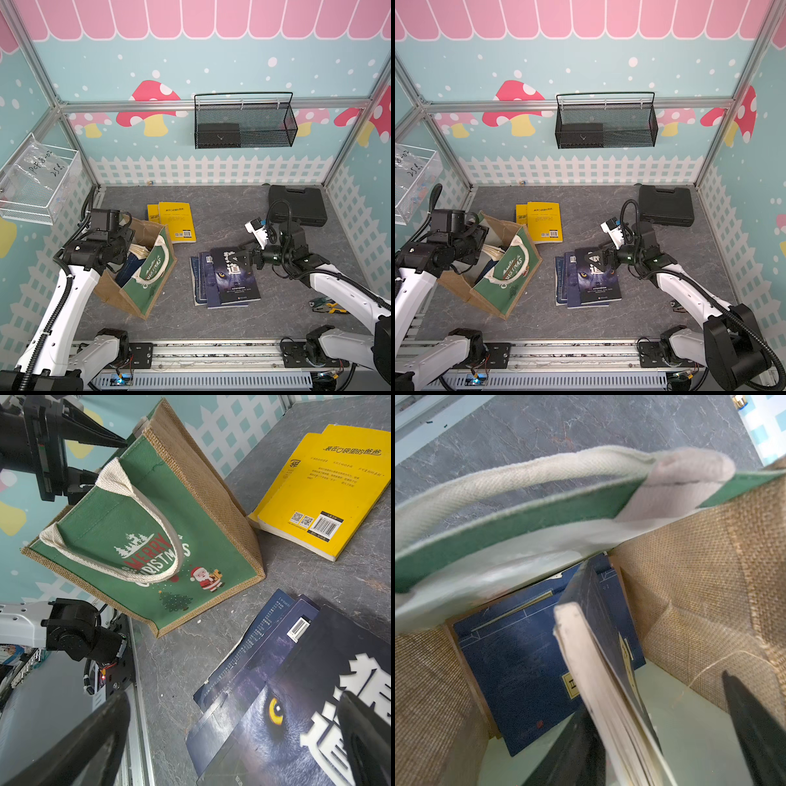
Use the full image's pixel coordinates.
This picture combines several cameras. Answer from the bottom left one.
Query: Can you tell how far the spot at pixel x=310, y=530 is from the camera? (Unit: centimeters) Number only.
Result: 29
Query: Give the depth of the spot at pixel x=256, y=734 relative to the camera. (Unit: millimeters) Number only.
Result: 205
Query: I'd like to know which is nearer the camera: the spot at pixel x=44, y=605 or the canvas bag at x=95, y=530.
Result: canvas bag at x=95, y=530
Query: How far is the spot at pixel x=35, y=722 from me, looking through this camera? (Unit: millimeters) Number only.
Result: 613
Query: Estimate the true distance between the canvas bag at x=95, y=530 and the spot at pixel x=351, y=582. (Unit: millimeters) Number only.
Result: 330
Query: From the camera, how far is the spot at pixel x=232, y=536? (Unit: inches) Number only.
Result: 12
